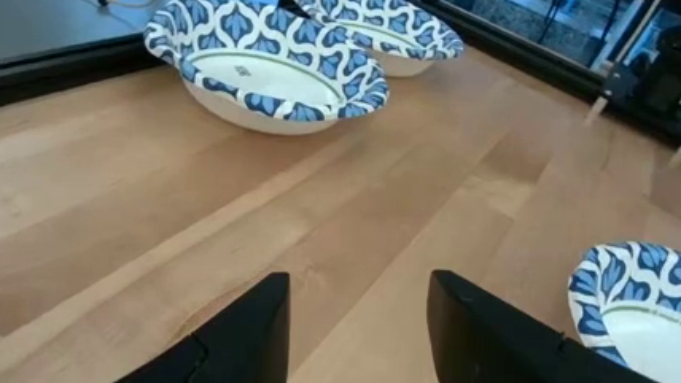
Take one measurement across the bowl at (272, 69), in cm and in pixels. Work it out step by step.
Real size ≈ 17.2 cm
Edges: (146, 32), (383, 104)
Size in the image = √((383 - 146)² + (104 - 32)²) = 248 px
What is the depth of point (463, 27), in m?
0.704
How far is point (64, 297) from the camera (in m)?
0.217
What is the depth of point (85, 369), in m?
0.196
